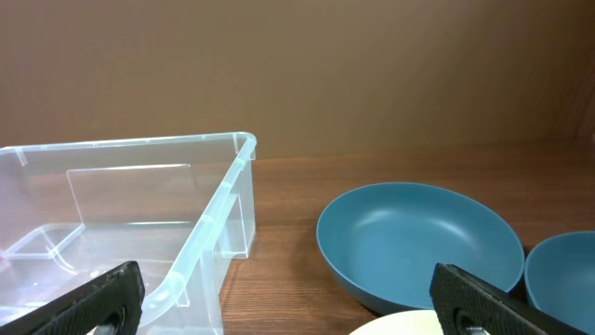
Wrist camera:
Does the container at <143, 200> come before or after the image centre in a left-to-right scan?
before
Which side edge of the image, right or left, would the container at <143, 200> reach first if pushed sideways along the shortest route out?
left
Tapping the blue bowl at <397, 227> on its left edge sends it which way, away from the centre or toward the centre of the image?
away from the centre
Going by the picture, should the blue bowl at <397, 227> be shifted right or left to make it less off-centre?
left
